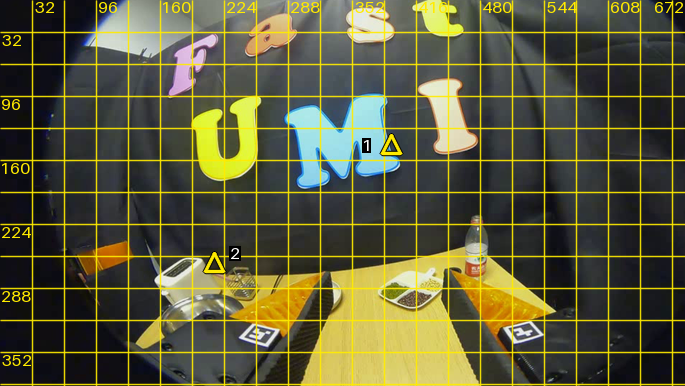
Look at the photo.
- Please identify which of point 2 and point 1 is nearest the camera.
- Point 1
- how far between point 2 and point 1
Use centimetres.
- 90.9 cm
